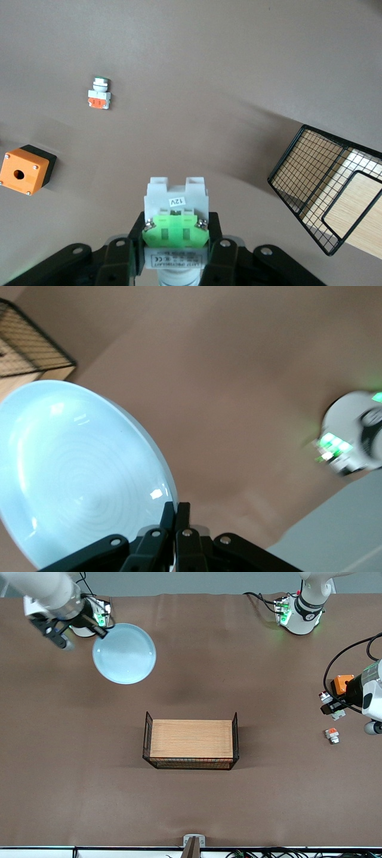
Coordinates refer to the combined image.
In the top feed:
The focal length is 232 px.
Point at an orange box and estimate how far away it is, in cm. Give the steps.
Position in the image: (24, 169)
Edge pixels: (18, 191), (34, 147)
Apparent size = sqrt((34 - 18)^2 + (191 - 147)^2) = 47 px
True size: about 10.0 cm
Depth = focal length * true size / apparent size = 232 * 10.0 / 47 = 49.4 cm
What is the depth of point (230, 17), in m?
0.46
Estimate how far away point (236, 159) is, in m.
0.54
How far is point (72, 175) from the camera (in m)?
0.55
